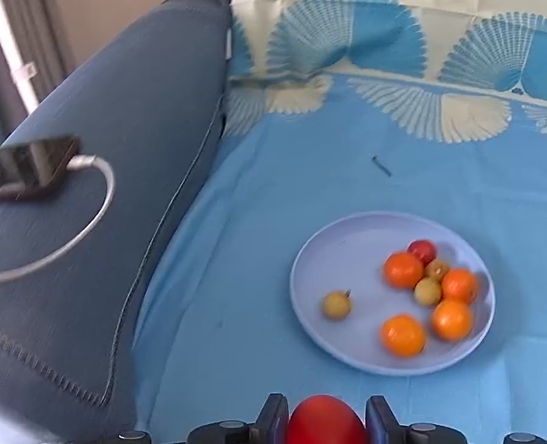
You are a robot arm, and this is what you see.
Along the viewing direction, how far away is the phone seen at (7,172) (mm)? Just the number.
352
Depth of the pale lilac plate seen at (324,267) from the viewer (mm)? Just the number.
448
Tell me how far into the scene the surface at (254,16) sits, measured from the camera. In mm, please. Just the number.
667
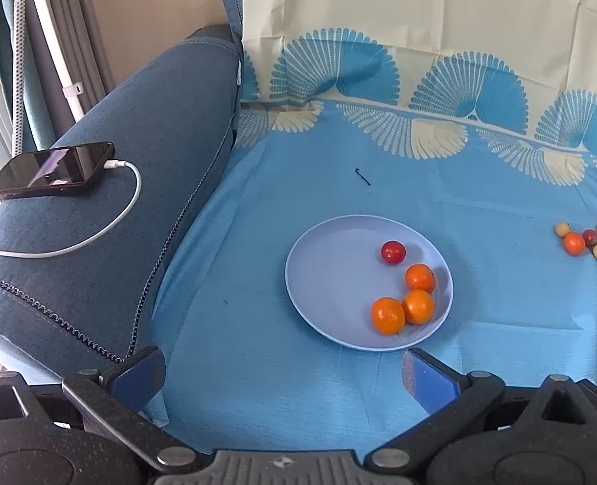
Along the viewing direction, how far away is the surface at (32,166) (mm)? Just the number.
323
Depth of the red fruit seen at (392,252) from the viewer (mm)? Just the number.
429
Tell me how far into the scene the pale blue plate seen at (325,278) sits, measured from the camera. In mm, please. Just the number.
423
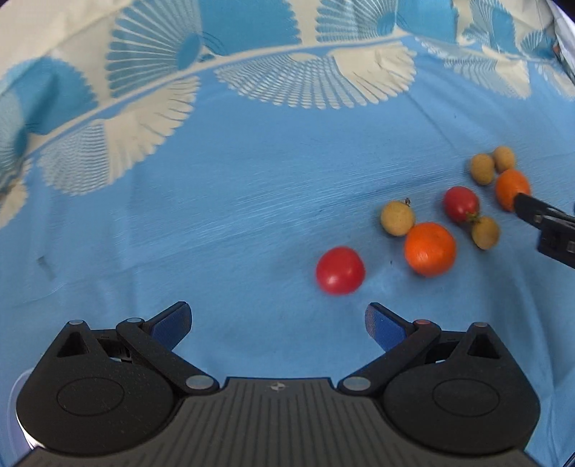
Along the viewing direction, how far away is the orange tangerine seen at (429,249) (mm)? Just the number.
152
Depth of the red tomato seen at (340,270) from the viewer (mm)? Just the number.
156
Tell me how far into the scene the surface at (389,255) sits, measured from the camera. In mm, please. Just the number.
175
